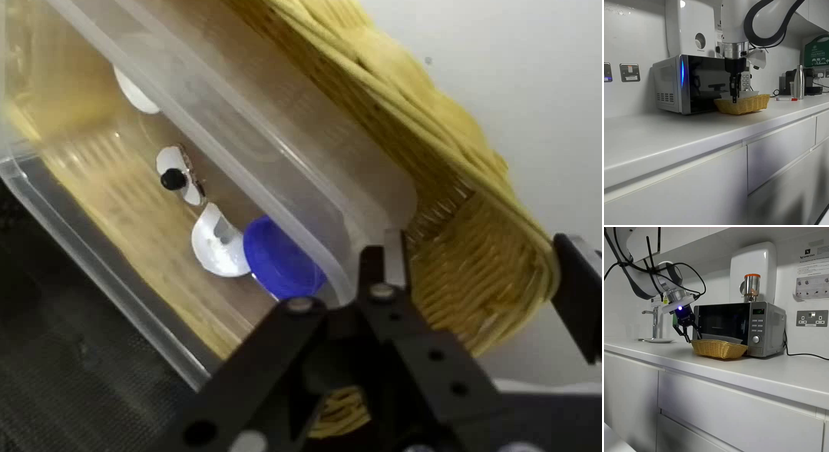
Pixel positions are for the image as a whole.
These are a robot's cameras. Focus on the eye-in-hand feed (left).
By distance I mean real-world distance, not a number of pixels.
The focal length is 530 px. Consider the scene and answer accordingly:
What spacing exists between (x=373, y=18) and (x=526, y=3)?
0.068m

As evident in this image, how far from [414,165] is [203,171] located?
10.9cm

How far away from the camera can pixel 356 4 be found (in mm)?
233

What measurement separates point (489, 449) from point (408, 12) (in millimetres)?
202

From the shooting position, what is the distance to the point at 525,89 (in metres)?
0.215

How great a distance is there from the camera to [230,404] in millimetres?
96

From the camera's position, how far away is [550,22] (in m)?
0.200

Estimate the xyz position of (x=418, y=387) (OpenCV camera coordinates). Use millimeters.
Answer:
(20, 27, 88)

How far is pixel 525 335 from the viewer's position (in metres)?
0.258

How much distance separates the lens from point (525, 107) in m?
0.218

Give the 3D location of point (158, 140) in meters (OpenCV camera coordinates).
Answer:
(-0.073, -0.045, 0.284)

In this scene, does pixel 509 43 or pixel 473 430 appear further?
pixel 509 43

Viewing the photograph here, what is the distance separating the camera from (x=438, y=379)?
0.293 feet

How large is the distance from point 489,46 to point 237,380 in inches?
7.12

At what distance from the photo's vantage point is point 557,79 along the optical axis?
0.207 meters
